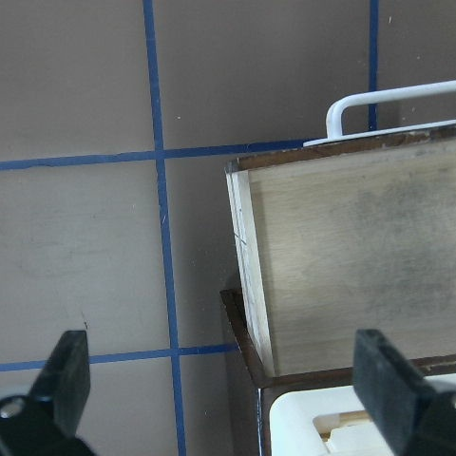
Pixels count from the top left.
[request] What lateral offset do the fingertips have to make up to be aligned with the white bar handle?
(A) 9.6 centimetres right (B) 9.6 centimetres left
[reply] A
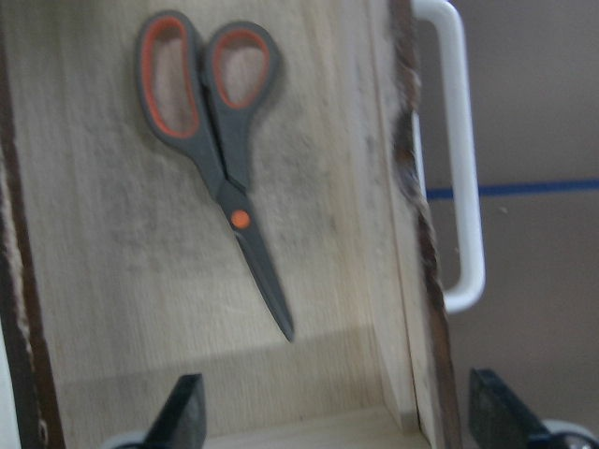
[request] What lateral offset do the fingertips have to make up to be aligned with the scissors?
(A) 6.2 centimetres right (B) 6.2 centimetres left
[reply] B
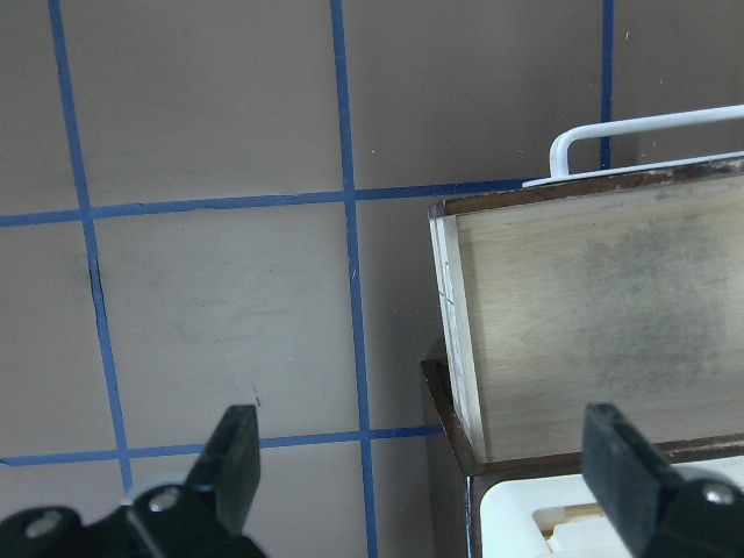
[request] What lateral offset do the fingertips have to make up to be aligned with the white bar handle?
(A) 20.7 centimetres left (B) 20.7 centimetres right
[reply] B
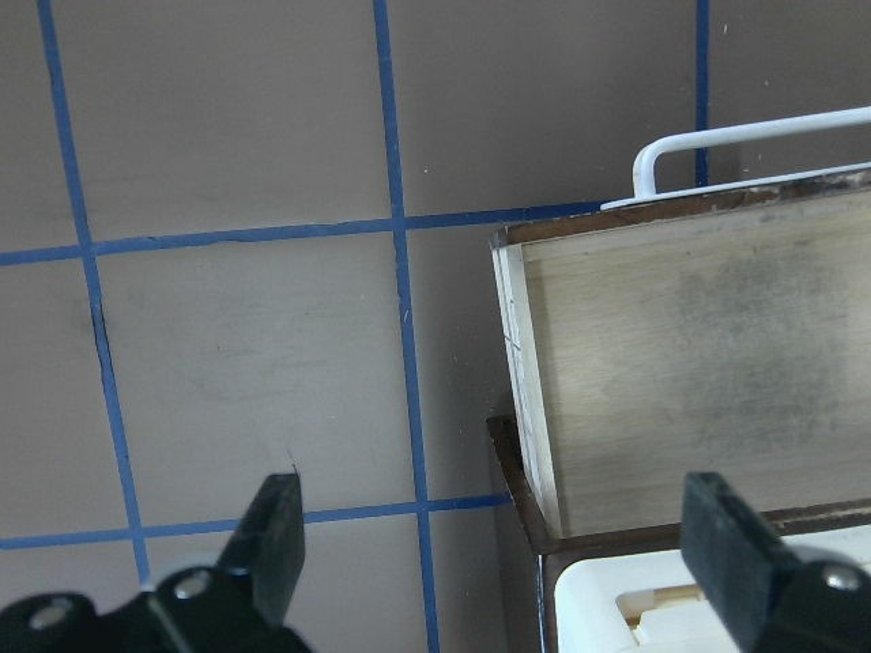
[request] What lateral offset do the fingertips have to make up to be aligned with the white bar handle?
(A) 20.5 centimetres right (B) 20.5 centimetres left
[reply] A
